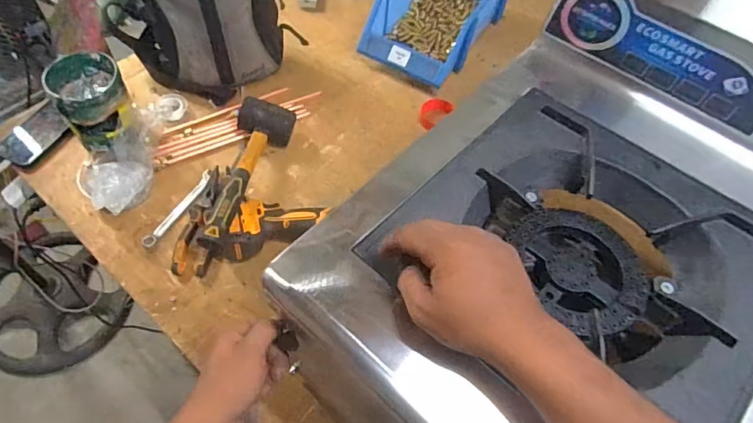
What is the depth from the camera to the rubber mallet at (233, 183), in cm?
75.8
